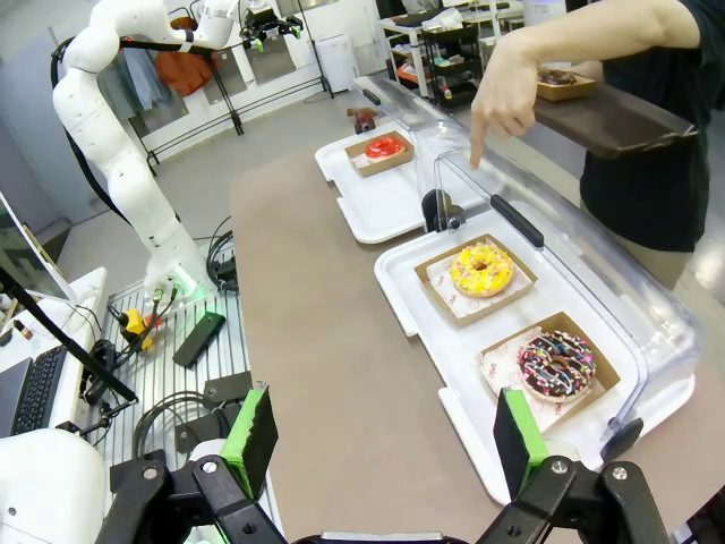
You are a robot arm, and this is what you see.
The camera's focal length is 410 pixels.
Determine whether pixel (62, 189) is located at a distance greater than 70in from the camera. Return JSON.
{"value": true}
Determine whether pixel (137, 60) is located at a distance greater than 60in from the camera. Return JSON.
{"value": true}
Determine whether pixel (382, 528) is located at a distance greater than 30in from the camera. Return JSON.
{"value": false}
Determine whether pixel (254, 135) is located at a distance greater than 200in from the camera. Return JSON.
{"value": false}
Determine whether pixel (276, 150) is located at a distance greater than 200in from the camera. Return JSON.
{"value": false}
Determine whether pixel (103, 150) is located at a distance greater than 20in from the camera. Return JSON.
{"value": true}
